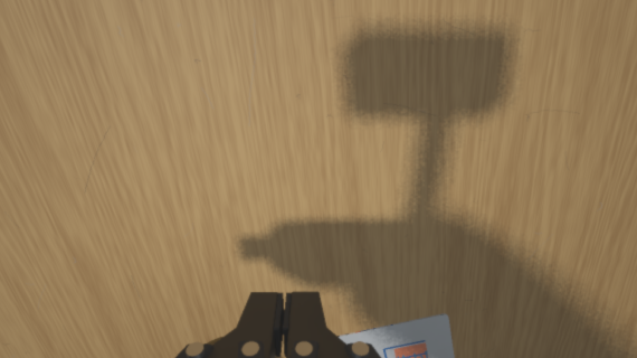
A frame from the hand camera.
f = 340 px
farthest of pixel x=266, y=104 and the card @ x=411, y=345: the card @ x=411, y=345
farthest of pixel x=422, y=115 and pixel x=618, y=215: pixel x=618, y=215
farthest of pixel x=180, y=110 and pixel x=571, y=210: pixel x=571, y=210
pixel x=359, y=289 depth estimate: 0.208 m
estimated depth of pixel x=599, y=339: 0.233 m
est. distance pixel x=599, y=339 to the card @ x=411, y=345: 0.123 m
